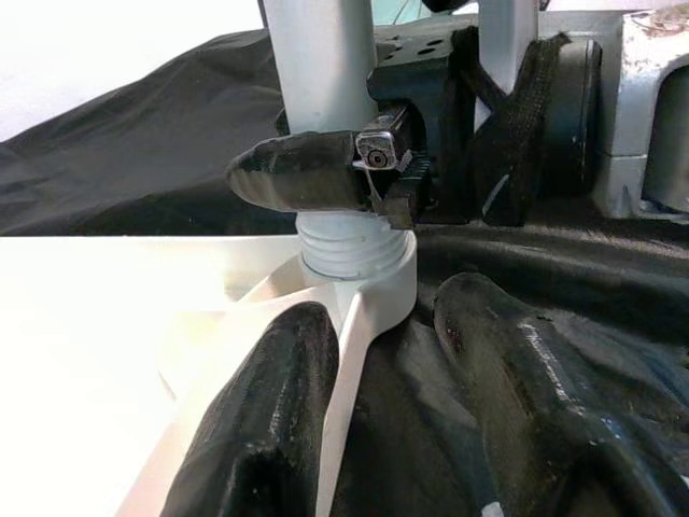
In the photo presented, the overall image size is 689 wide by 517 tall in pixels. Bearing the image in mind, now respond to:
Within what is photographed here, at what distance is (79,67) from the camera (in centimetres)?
52.7

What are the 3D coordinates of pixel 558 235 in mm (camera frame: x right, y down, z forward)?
(101, -10, 209)

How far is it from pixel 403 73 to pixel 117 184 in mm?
275

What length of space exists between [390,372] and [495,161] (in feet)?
0.32

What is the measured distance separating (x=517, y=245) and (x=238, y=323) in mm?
134

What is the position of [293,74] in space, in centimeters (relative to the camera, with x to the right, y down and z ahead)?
(-1.8, -5.8, 14.0)

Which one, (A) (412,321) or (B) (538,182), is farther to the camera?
(A) (412,321)

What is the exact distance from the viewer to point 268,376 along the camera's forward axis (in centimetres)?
6.8

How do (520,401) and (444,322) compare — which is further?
(444,322)

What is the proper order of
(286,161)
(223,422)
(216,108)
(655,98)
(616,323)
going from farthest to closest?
(216,108), (616,323), (286,161), (655,98), (223,422)

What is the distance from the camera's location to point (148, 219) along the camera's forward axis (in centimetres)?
28.5

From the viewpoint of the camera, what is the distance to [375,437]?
0.512 ft

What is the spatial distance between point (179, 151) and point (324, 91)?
0.816 feet

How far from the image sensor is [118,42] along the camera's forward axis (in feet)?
1.83

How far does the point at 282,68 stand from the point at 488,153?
7.4cm

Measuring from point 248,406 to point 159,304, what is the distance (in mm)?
181

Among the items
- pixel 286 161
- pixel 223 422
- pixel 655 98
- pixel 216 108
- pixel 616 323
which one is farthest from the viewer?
pixel 216 108

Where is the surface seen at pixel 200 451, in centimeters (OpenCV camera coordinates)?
(-2.0, 2.6, 5.9)

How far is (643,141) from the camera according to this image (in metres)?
0.10

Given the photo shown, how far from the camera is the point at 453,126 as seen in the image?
4.57 inches

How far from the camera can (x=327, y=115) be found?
0.14 meters

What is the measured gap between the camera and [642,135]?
0.10 m

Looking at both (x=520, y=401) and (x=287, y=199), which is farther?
(x=287, y=199)
